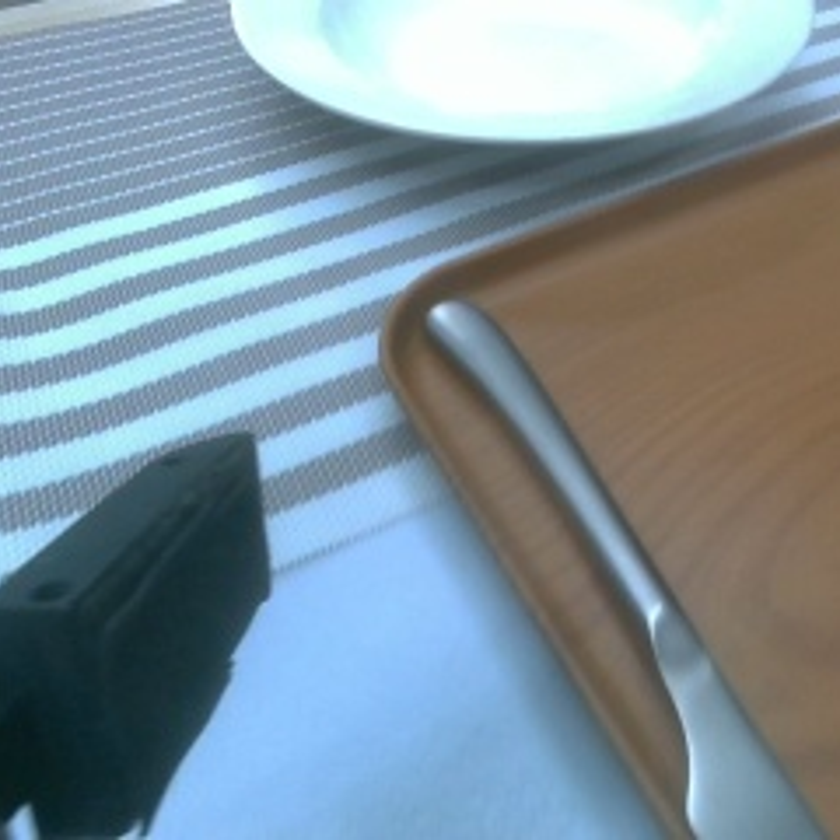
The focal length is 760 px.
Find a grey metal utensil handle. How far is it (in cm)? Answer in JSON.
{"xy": [743, 803], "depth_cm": 14.2}
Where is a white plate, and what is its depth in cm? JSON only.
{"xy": [509, 71], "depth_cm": 29.5}
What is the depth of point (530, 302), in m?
0.221
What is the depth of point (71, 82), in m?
0.300
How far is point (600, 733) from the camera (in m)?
0.153
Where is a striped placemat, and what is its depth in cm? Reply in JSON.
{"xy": [197, 225], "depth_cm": 24.6}
